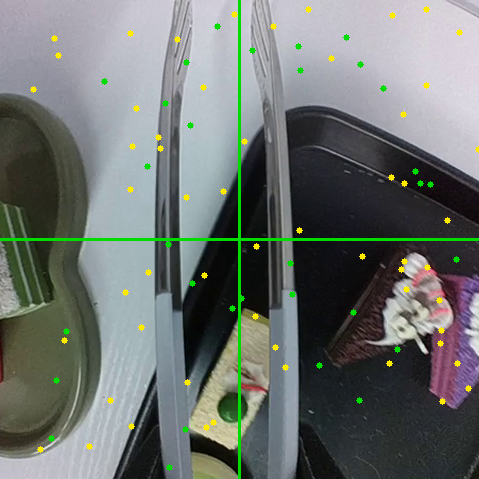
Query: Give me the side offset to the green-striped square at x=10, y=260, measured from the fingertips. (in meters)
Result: Left: 0.122 metres
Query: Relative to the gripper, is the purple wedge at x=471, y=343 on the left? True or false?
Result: False
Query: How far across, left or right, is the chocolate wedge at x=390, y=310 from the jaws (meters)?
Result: Right: 0.076 metres
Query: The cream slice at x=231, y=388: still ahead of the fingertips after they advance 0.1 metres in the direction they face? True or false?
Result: False
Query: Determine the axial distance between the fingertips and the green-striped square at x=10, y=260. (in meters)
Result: About 0.096 metres
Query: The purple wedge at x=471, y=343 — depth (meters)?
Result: About 0.160 metres
